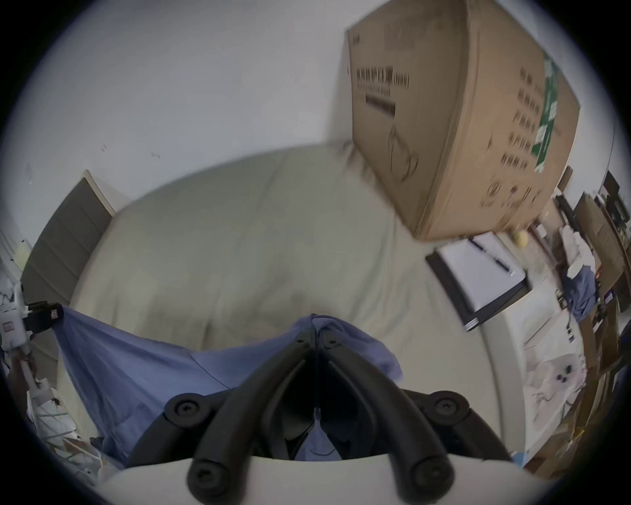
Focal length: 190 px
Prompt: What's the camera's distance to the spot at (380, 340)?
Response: 0.247 m

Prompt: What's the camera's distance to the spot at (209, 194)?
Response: 0.547 m

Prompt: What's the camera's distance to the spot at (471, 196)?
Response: 0.256 m

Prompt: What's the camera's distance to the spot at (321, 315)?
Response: 0.272 m

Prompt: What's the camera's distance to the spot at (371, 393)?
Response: 0.051 m

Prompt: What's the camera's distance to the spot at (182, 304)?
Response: 0.306 m

